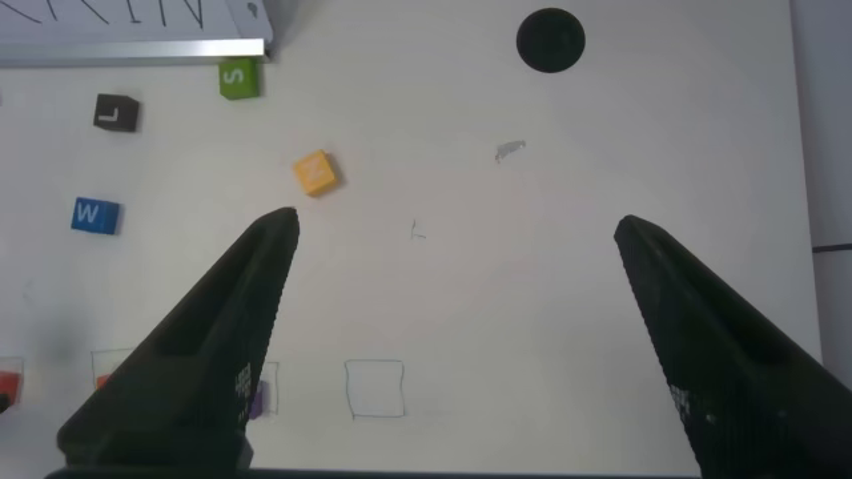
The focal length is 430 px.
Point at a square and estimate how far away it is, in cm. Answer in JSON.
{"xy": [374, 374], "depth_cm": 36.7}
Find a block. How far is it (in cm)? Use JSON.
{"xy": [96, 213], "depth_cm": 37.8}
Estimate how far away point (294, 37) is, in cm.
39.1
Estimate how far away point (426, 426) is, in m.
0.361
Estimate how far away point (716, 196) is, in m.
0.357
